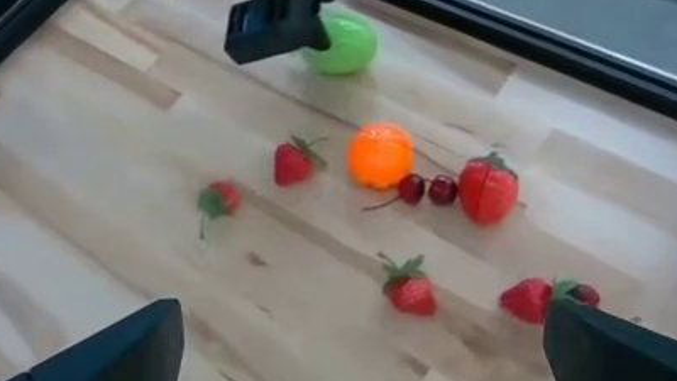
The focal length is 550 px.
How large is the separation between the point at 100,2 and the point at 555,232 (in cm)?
51.2

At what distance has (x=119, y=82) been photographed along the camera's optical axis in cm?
53.9

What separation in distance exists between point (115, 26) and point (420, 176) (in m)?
0.365

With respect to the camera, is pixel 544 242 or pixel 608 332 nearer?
pixel 608 332

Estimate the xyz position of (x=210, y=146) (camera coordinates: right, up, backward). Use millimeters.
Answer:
(-113, 38, -488)

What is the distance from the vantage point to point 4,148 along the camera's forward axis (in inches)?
20.40

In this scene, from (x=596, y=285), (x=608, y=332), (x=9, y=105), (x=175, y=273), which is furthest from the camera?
(x=9, y=105)

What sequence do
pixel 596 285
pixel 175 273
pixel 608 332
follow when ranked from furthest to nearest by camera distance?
1. pixel 175 273
2. pixel 596 285
3. pixel 608 332

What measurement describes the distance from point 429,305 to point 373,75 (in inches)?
8.76

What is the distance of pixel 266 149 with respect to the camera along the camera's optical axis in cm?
48.0

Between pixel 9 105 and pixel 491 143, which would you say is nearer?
pixel 491 143

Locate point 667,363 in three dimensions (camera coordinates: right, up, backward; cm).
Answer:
(4.6, -2.4, -7.6)

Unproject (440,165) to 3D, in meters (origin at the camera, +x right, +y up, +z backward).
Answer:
(0.083, 0.020, -0.452)

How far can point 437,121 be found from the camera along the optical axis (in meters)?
0.472

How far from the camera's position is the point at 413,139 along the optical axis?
46.7cm

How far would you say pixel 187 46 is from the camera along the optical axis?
0.550 meters

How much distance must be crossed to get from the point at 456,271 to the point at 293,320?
0.126 meters

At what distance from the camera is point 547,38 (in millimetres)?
488

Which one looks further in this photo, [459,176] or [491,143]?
[491,143]

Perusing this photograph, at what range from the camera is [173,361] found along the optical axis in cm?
9.6

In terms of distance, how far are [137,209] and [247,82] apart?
154mm

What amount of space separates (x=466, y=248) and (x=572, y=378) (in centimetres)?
32.3

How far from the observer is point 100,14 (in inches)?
23.19
